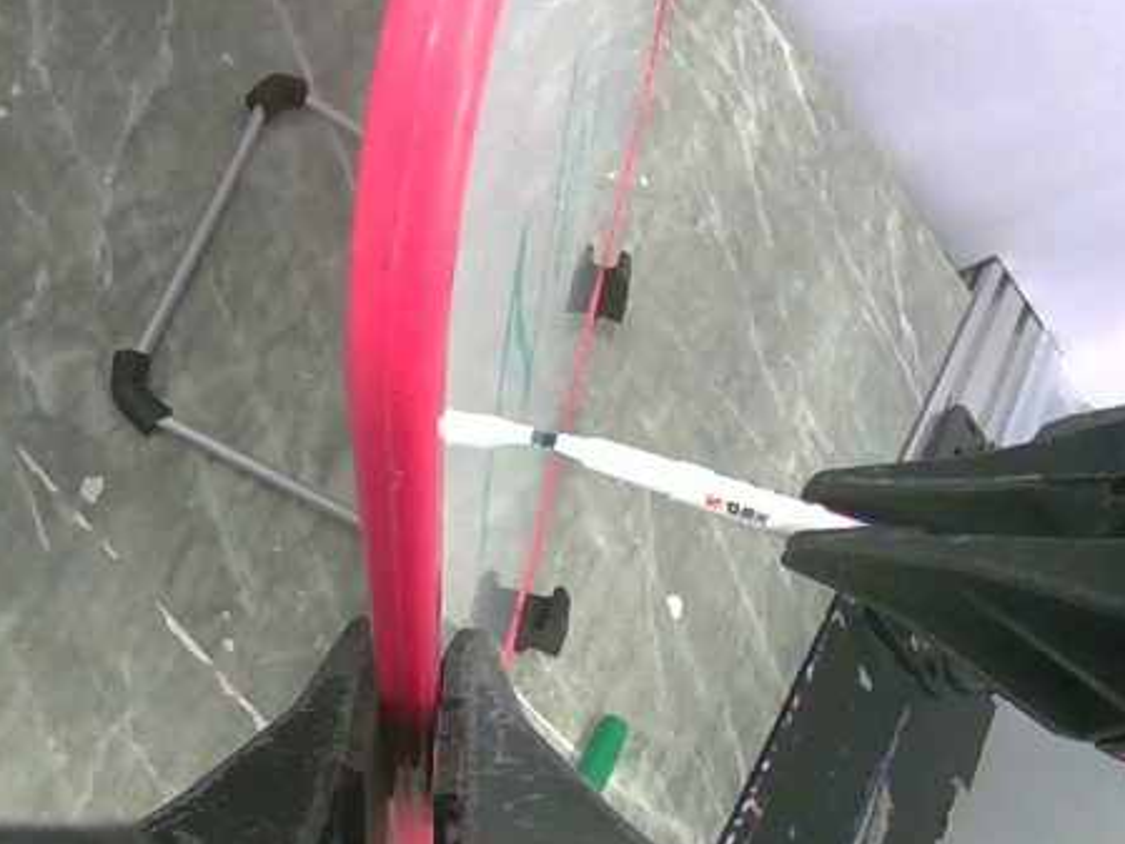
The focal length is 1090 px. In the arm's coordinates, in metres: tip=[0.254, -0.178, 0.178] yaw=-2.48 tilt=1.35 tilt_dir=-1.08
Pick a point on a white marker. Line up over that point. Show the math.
White marker: pixel (662, 474)
Where the gripper would land: (38, 795)
Offset right in the picture: about 0.093 m
Offset up in the picture: about 0.069 m
Picture right, in the arm's axes = (cos(yaw), sin(yaw)) = (cos(-2.48), sin(-2.48)) = (-0.789, -0.614)
Picture up, in the arm's axes = (-sin(yaw), cos(yaw)) = (0.614, -0.789)
Move = offset right * picture right + offset up * picture up = 0.093 * (-0.789, -0.614) + 0.069 * (0.614, -0.789) = (-0.031, -0.112) m
Goal = tip + move = (0.254, -0.178) + (-0.031, -0.112) = (0.223, -0.290) m
Length of the move = sqrt((-0.031)^2 + (-0.112)^2) = 0.116 m
Lined up before the move (within 0.02 m)? 0.116 >= 0.02, so no
